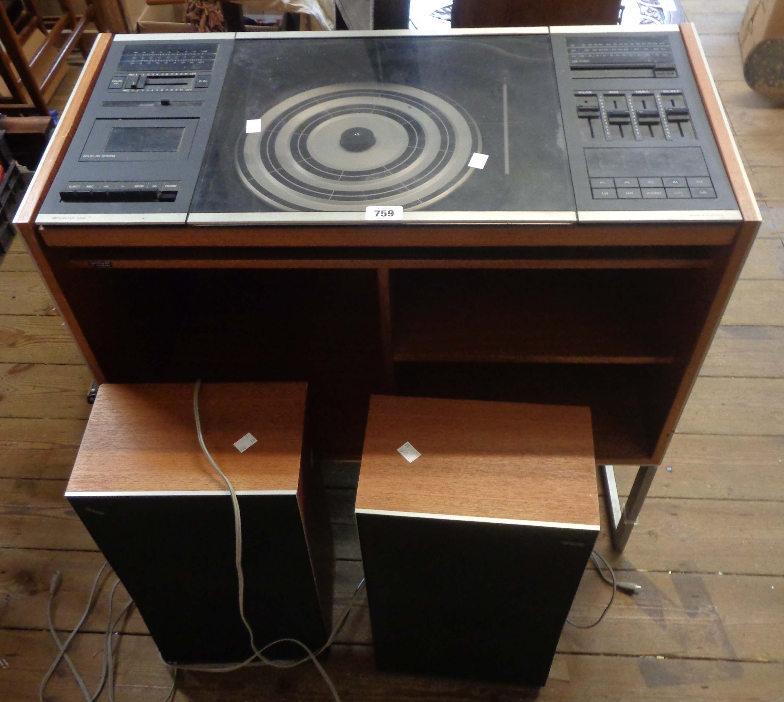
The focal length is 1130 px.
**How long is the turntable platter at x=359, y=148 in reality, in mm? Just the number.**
286

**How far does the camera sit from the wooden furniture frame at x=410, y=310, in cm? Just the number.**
150.1

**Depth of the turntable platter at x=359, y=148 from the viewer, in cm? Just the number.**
134.4

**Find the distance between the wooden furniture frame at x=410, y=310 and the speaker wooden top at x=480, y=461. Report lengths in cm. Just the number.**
25.1

